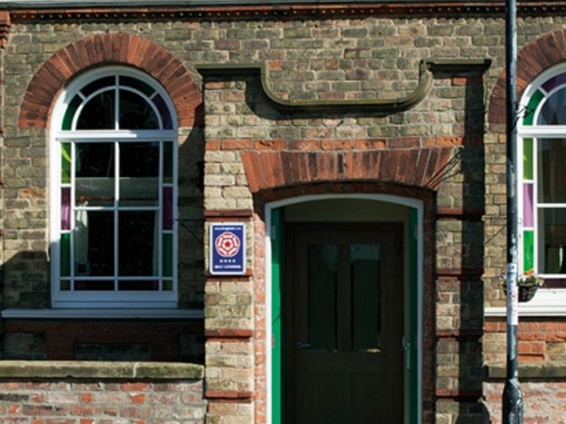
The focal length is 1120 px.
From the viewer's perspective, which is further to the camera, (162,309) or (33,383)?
(162,309)

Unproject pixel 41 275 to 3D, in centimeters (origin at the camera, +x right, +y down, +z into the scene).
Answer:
(-231, 61, 1075)

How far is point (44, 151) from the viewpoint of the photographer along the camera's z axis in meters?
10.8

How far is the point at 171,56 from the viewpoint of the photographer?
1074 centimetres

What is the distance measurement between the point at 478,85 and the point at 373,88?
1.89 m

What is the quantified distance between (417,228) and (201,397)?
88.3 inches

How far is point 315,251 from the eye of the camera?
1050cm

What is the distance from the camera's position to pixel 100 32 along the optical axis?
35.5 ft

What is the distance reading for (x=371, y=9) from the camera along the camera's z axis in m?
10.6

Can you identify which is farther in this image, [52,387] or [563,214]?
[563,214]

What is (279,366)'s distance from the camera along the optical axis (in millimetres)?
9597

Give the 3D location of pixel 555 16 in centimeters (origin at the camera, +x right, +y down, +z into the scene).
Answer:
(258, -185, 1048)

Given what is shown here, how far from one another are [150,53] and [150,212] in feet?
5.05

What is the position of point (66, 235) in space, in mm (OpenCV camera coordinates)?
(-2117, 230, 10941)

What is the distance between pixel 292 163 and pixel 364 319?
219 cm

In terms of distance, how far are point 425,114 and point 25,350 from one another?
4.60 m

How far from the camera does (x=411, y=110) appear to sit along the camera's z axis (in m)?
8.78

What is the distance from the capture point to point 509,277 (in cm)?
860

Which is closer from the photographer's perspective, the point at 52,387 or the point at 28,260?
the point at 52,387

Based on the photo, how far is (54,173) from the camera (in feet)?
35.8

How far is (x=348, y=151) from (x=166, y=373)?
2.25 m
